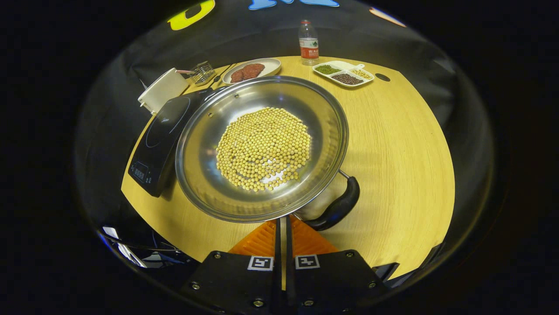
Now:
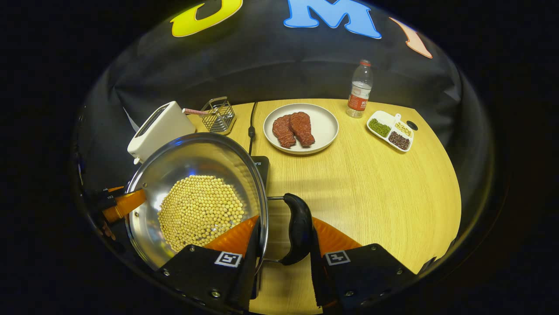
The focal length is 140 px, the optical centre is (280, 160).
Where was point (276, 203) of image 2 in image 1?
[210, 119]
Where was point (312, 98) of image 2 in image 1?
[278, 57]
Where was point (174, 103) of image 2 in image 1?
[172, 69]
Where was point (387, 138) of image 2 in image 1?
[330, 75]
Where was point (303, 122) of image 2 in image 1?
[254, 69]
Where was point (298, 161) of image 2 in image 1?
hidden
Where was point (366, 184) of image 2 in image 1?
hidden
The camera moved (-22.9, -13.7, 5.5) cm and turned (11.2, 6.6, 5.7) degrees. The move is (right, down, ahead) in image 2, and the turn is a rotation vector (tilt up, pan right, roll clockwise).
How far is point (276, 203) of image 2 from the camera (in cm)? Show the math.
Match in image 1: (210, 119)
Lens distortion: too large to triangulate
Depth ≈ 27.0 cm
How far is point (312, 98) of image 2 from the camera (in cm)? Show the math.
Match in image 1: (278, 57)
Lens distortion: too large to triangulate
Depth ≈ 48.3 cm
